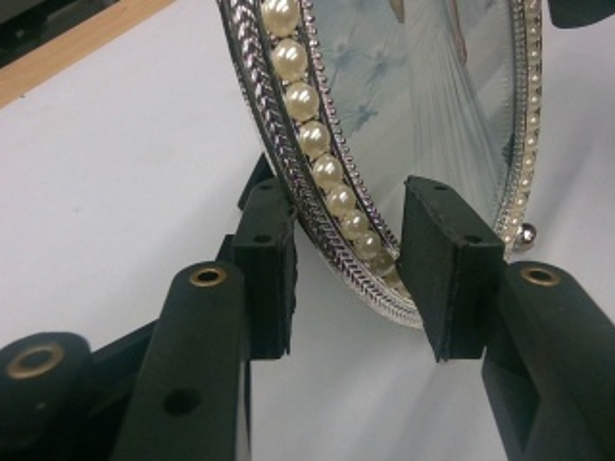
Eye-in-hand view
**Question:** i need the depth for the spot at column 521, row 319
(Unit: cm) A rough figure will do.
**Answer:** The spot at column 521, row 319 sits 6 cm from the camera.

**Question:** Of the two, the spot at column 4, row 279 and the spot at column 175, row 52, which one is farther back?
**Answer:** Checking the spot at column 4, row 279 against the spot at column 175, row 52, the farther from the camera turns out to be the spot at column 175, row 52.

**Question:** Find out if the spot at column 556, row 233 is farther than 7 cm from the camera
**Answer:** yes

**Question:** need distance the spot at column 548, row 271 to the spot at column 577, row 252
(Unit: cm) A rough figure will do.
**Answer:** As the crow flies, the spot at column 548, row 271 to the spot at column 577, row 252 is 12 cm.

**Question:** How far off is the spot at column 548, row 271 from whoever took this picture in cm? A rough figure will do.
**Answer:** The distance between the lens and the spot at column 548, row 271 is 7 cm.

**Question:** I'd like to know the distance between the spot at column 556, row 233 and the spot at column 312, row 287. (Unit: cm) A rough figure will do.
**Answer:** The distance separating the spot at column 556, row 233 and the spot at column 312, row 287 is roughly 11 cm.

**Question:** Give me the range from the camera to the spot at column 312, row 287. (Unit: cm) A rough figure will do.
**Answer:** From the lens, the spot at column 312, row 287 is about 18 cm away.

**Question:** Camera-to-spot at column 577, row 252 range in cm? A rough figure will do.
**Answer:** In camera coordinates, the spot at column 577, row 252 has a depth of 17 cm.

